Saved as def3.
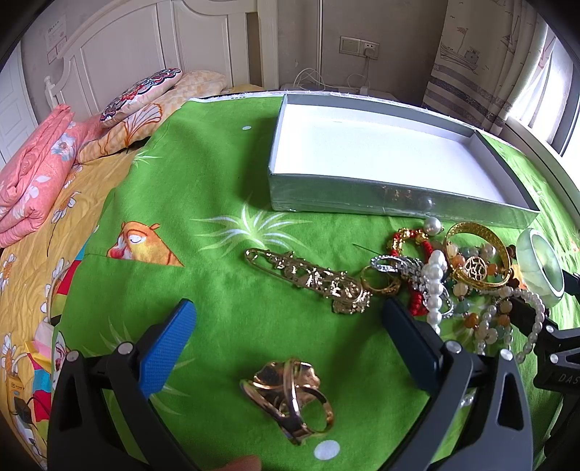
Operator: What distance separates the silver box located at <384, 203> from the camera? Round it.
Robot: Around 6 inches
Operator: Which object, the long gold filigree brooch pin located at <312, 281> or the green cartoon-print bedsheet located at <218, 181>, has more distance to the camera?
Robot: The green cartoon-print bedsheet
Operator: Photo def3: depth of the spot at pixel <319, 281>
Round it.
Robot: Around 5 inches
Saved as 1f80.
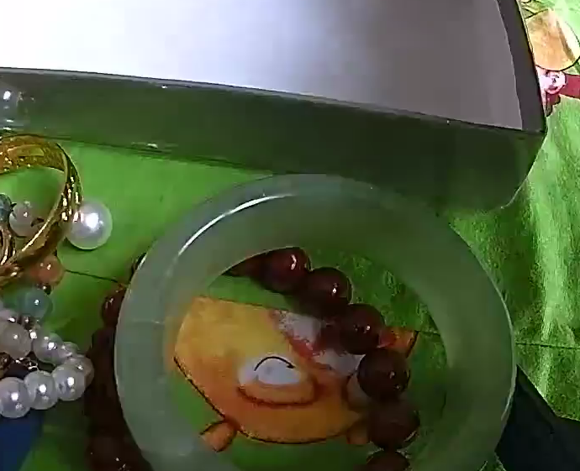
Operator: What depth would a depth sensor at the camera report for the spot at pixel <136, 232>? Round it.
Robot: Around 5 inches
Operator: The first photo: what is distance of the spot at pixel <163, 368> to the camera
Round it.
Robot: Around 3 inches
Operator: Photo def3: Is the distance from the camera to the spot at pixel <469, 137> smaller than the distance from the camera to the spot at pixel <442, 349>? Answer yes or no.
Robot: No
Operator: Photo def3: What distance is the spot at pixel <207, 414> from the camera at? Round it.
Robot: Around 3 inches
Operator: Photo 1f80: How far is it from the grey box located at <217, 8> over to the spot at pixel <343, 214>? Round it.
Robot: Around 5 inches
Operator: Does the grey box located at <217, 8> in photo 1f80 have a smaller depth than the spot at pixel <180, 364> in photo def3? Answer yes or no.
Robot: No
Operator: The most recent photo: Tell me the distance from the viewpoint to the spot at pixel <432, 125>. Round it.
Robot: Around 5 inches
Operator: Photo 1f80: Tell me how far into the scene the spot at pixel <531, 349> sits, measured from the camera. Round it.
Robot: Around 5 inches
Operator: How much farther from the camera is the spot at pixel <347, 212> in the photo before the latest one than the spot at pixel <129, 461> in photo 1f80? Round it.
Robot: 2 inches
